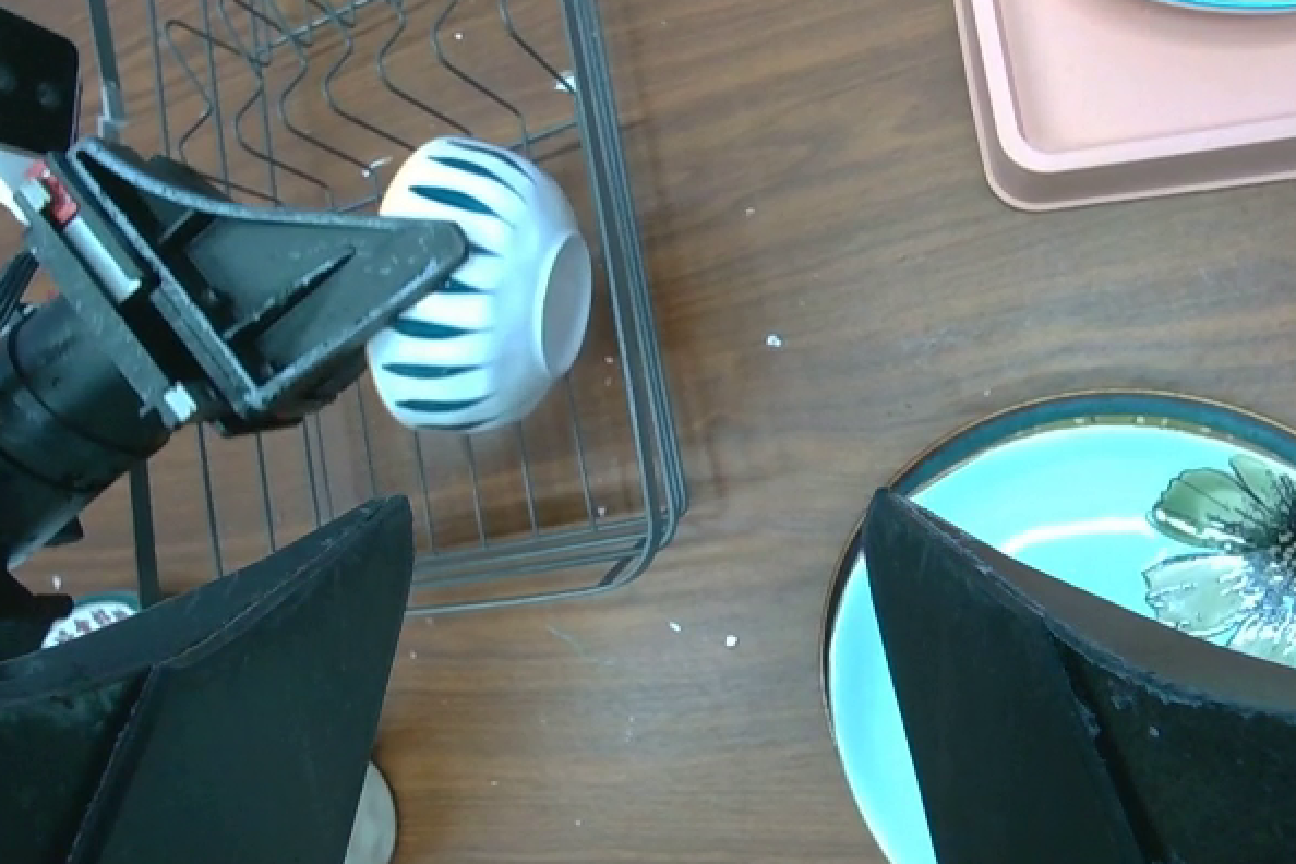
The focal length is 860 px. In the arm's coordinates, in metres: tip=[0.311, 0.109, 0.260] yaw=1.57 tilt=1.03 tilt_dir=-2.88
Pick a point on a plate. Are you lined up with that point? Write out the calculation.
Plate: pixel (1177, 505)
Spot straight below the gripper: (867, 501)
Gap right in the picture ≈ 0.112 m
Gap up in the picture ≈ -0.001 m
Picture right, in the arm's axes = (cos(yaw), sin(yaw)) = (cos(1.57), sin(1.57)) = (0.001, 1.000)
Picture up, in the arm's axes = (-sin(yaw), cos(yaw)) = (-1.000, 0.001)
Move = gap right × picture right + gap up × picture up = 0.112 × (0.001, 1.000) + (-0.001) × (-1.000, 0.001) = (0.001, 0.112) m
Target = tip + move = (0.311, 0.109) + (0.001, 0.112) = (0.312, 0.221) m
Distance to move = √(0.001² + 0.112²) = 0.112 m
Lined up (within 0.02 m)? 0.112 ≥ 0.02, so no
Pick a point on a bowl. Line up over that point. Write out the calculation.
Bowl: pixel (474, 356)
Spot straight below the gripper: (867, 501)
Gap right in the picture ≈ -0.102 m
Gap up in the picture ≈ 0.049 m
Picture right, in the arm's axes = (cos(yaw), sin(yaw)) = (cos(1.57), sin(1.57)) = (0.001, 1.000)
Picture up, in the arm's axes = (-sin(yaw), cos(yaw)) = (-1.000, 0.001)
Move = gap right × picture right + gap up × picture up = -0.102 × (0.001, 1.000) + 0.049 × (-1.000, 0.001) = (-0.049, -0.102) m
Target = tip + move = (0.311, 0.109) + (-0.049, -0.102) = (0.262, 0.007) m
Distance to move = √((-0.049)² + (-0.102)²) = 0.113 m
Already lined up (within 0.02 m)? 0.113 ≥ 0.02, so no
